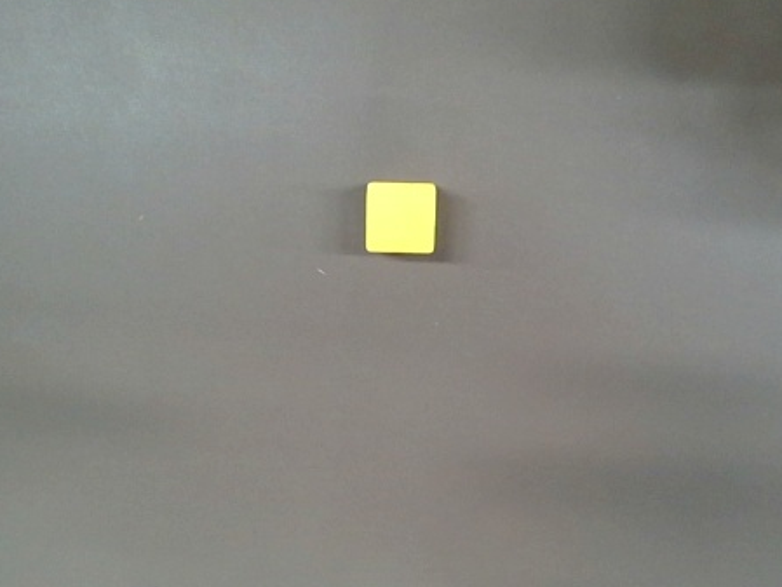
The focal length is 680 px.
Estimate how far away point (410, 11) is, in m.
0.497
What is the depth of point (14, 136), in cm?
52.6
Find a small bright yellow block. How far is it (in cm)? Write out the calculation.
Position in the image: (399, 206)
Edge pixels: (366, 217), (436, 217)
Size in the image = 436 - 366 = 70 px
Real size ≈ 5.1 cm
Distance from the camera = focal length · real size / size in the image = 680 · 5.1 / 70 = 49.5 cm
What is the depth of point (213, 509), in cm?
60.2
